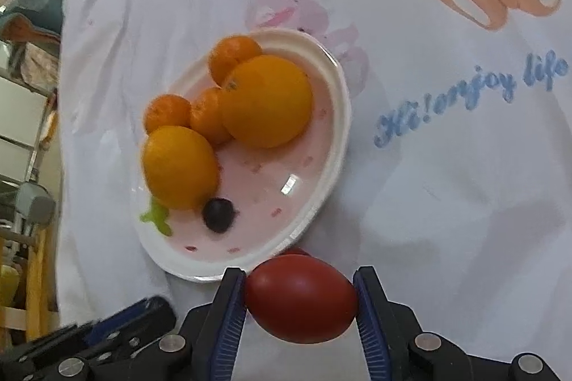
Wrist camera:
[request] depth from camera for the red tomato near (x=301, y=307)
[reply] 10.2 cm
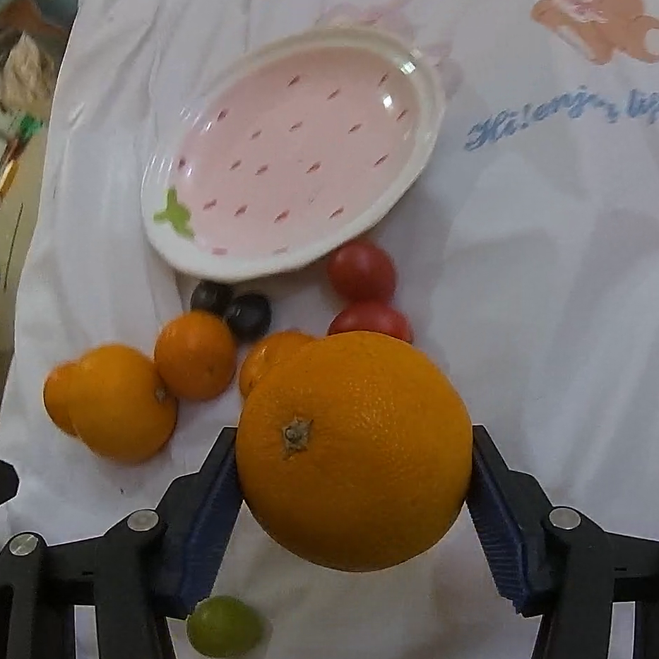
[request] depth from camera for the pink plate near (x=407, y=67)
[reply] 23.0 cm
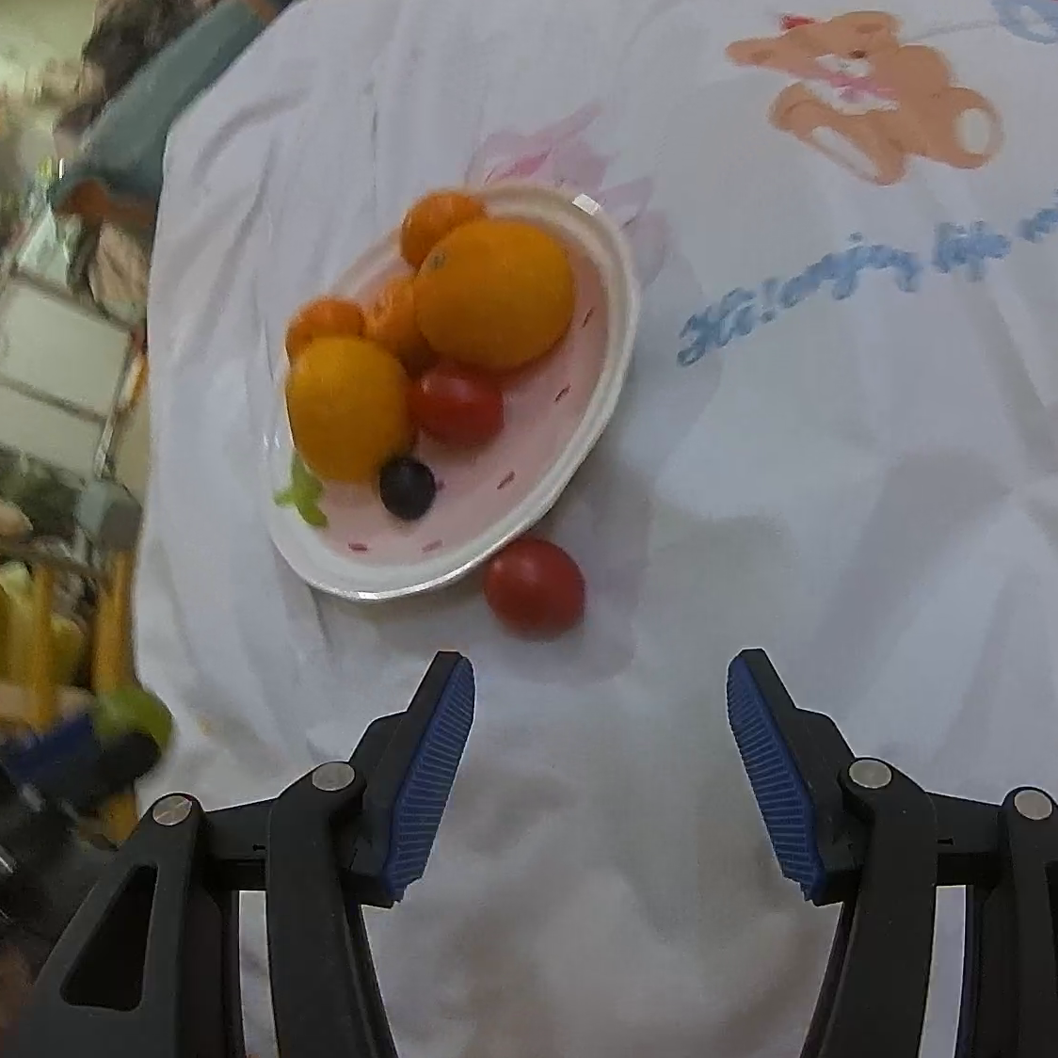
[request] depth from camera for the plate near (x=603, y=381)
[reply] 18.8 cm
